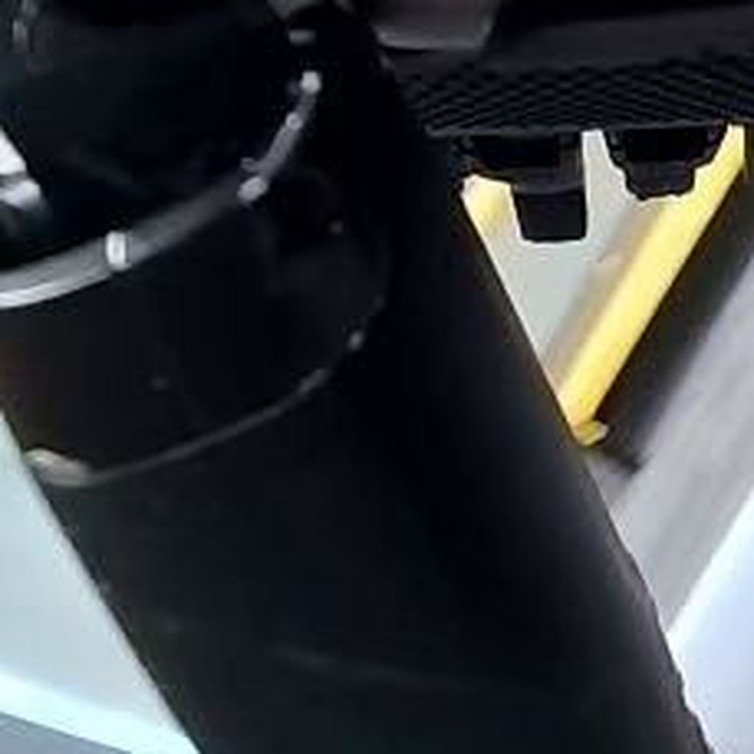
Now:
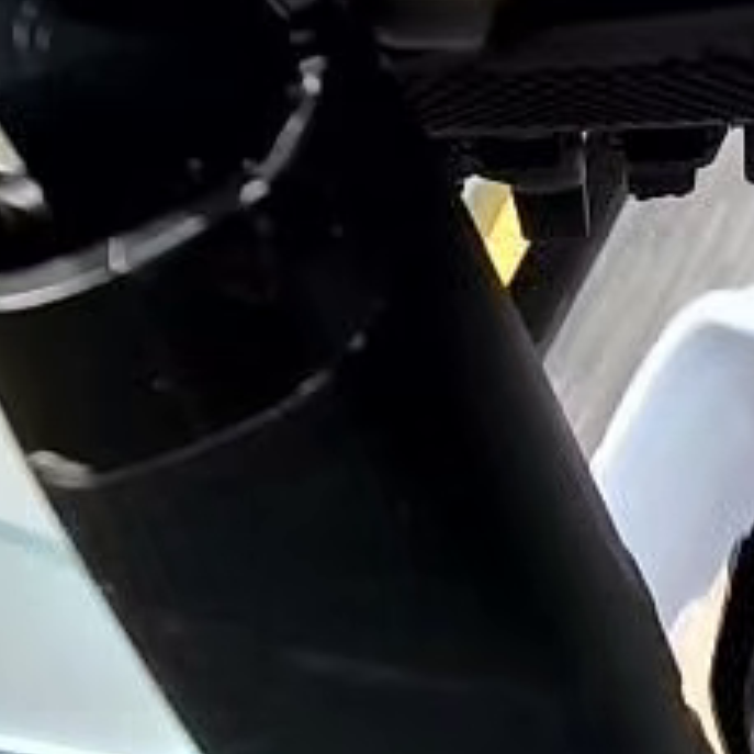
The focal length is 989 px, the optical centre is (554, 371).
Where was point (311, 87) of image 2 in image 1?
on the gripper
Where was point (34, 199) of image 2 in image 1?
on the gripper
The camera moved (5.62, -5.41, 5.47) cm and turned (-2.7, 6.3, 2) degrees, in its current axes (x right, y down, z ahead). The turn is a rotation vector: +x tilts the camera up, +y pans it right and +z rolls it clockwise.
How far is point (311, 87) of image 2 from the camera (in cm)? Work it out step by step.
In image 1: it moves with the camera, so can't triangulate
Depth ≈ 5.6 cm
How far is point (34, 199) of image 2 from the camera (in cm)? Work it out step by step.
In image 1: it moves with the camera, so can't triangulate
Depth ≈ 5.8 cm
